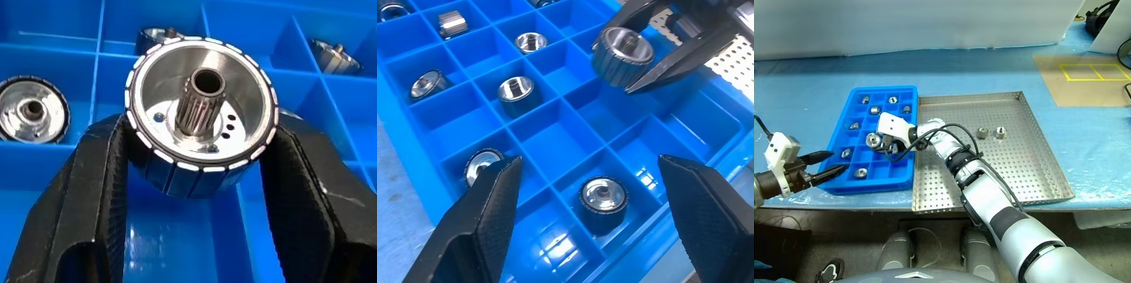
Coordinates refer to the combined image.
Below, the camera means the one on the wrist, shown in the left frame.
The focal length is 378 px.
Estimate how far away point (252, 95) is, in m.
0.09
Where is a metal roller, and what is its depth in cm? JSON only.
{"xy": [202, 113], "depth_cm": 8.3}
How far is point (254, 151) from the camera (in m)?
0.08
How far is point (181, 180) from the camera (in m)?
0.08
